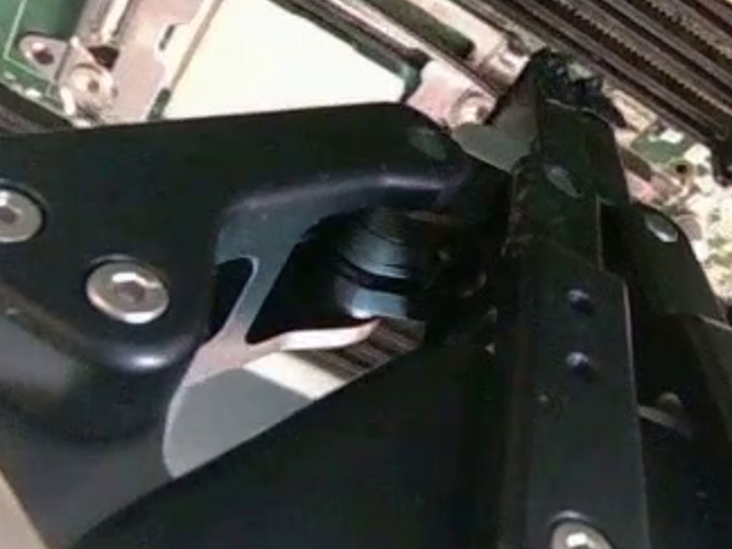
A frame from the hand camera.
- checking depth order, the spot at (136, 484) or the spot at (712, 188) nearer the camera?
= spot at (136, 484)
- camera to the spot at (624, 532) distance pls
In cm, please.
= 6.7
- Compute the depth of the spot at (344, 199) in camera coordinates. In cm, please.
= 9.9
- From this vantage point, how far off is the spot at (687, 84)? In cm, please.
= 16.6
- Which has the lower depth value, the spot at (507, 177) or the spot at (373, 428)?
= spot at (373, 428)
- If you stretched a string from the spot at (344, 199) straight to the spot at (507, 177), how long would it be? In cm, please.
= 3.0
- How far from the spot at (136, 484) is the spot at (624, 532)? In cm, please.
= 3.7
